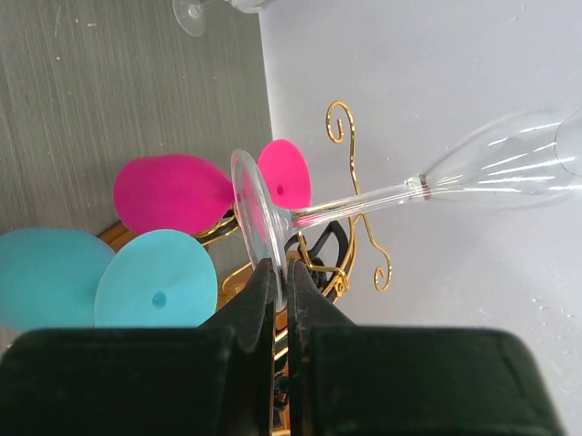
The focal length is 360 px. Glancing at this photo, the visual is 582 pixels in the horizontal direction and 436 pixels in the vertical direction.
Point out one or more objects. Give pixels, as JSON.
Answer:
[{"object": "blue glass", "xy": [154, 277]}]

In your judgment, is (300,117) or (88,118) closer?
(88,118)

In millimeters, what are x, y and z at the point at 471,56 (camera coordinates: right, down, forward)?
(290, -260, 579)

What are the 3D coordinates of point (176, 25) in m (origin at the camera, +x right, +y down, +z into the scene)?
(-0.173, -0.291, 0.539)

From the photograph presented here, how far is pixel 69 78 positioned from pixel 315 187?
47.3cm

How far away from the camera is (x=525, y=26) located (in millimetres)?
539

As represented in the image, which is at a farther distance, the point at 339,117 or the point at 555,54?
the point at 339,117

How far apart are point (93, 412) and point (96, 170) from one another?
0.458m

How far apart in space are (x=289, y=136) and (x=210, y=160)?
0.226m

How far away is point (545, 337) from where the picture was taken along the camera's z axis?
0.588m

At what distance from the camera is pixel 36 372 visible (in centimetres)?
3.1

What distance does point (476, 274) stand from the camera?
0.627 metres

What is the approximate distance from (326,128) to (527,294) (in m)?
0.454

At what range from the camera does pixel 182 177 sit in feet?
0.983

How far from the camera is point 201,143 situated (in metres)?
0.577

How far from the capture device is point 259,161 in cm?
25.2

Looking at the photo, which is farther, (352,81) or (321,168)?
(321,168)

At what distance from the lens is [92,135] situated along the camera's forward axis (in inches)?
16.61
